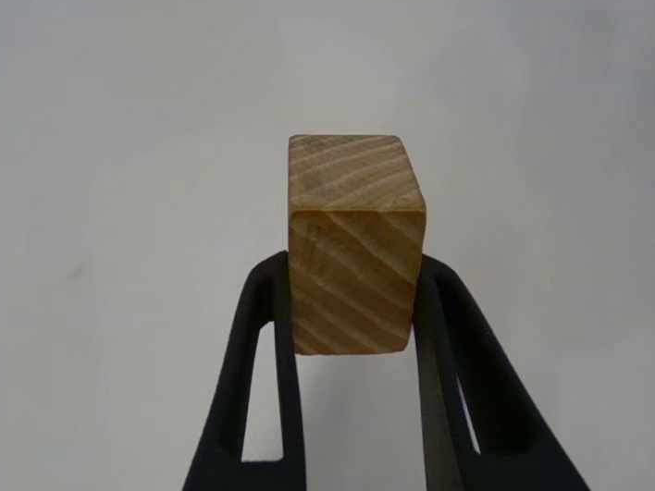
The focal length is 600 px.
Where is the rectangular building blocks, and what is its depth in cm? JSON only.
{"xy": [357, 245], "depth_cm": 11.4}
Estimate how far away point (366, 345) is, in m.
0.126
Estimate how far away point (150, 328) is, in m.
0.271
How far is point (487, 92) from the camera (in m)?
0.289
